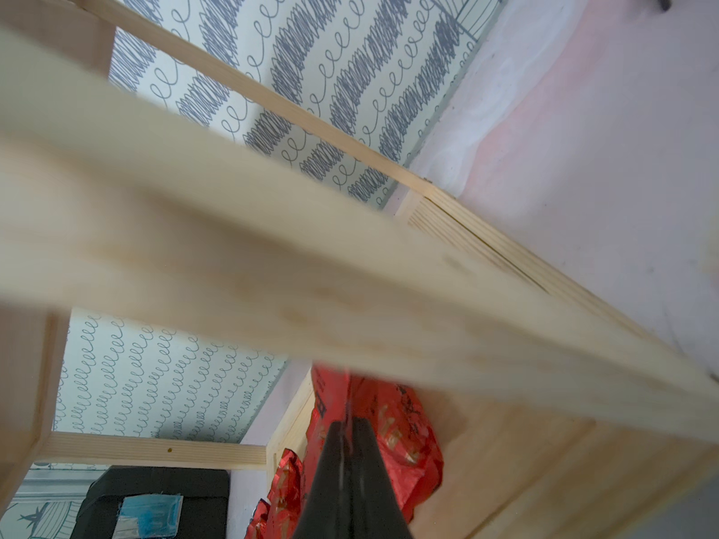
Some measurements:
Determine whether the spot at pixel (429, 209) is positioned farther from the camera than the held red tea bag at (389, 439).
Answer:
Yes
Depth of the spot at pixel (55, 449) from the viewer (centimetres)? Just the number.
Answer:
23.0
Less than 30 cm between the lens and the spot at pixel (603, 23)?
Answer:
Yes
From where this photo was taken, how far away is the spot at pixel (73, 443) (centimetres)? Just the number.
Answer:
23.7
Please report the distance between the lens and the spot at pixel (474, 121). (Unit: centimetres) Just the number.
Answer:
21.8
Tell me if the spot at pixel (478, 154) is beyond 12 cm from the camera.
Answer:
Yes
